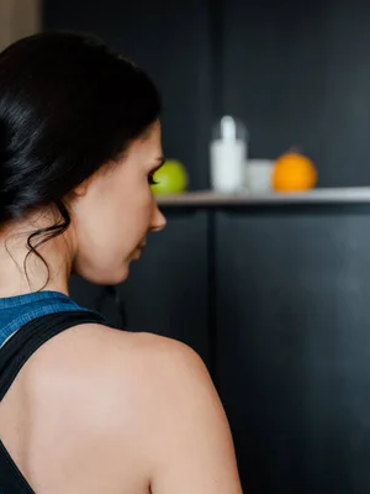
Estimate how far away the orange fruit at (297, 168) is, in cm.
227.7
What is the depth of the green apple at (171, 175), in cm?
234.2
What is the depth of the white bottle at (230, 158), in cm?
232.8
